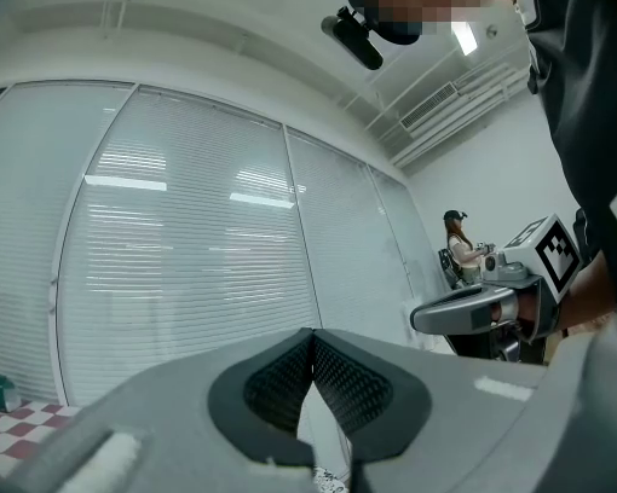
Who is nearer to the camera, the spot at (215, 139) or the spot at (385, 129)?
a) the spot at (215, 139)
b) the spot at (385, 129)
a
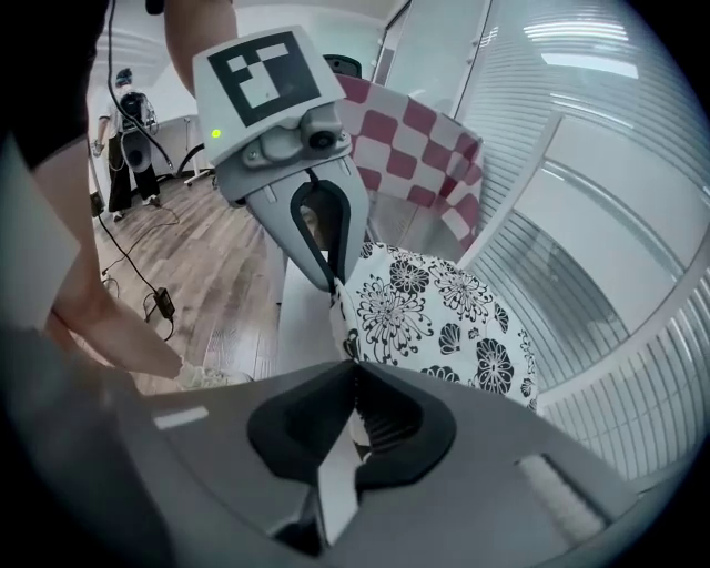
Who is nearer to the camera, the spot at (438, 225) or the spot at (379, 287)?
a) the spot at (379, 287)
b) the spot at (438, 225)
a
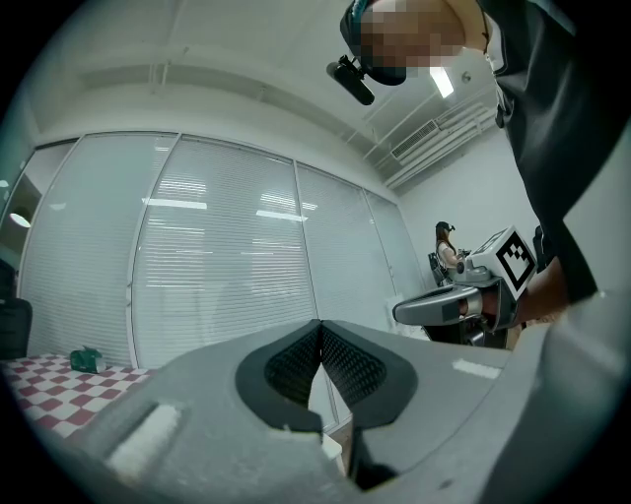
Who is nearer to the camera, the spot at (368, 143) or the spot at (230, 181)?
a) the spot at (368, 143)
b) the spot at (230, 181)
b
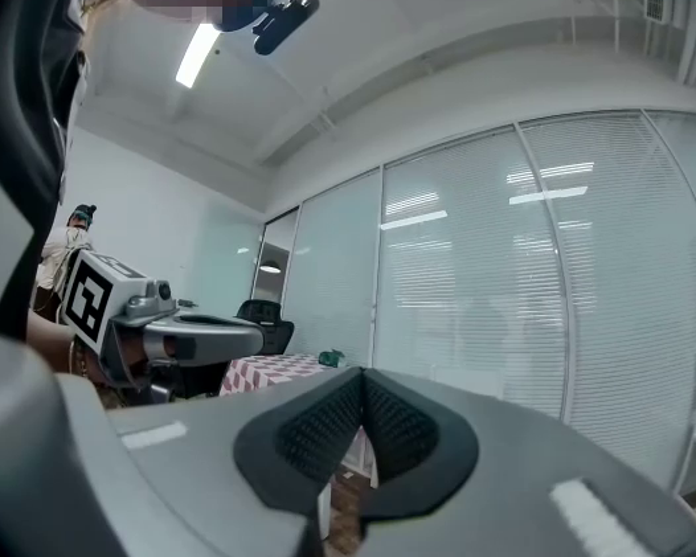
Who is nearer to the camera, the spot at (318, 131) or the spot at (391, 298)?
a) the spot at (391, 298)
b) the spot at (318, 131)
a
